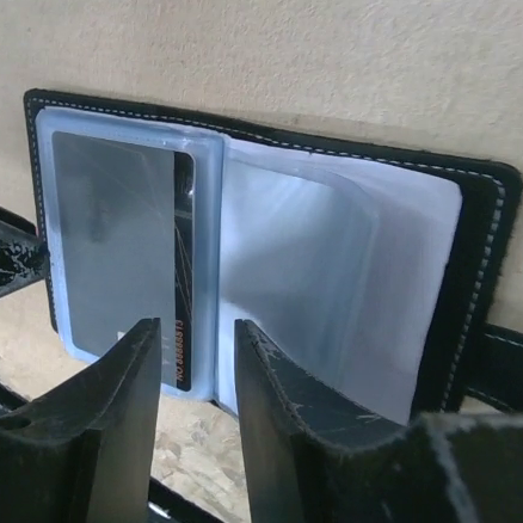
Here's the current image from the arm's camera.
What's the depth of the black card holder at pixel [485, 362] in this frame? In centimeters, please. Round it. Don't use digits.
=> Thirteen centimetres.
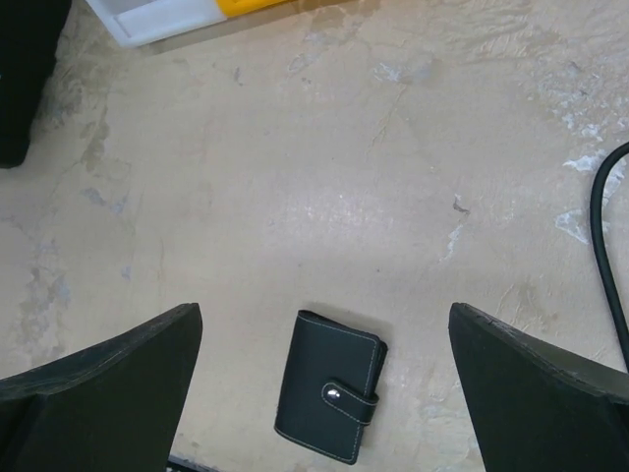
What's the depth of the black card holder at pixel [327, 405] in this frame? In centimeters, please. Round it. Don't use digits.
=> Thirty-three centimetres.
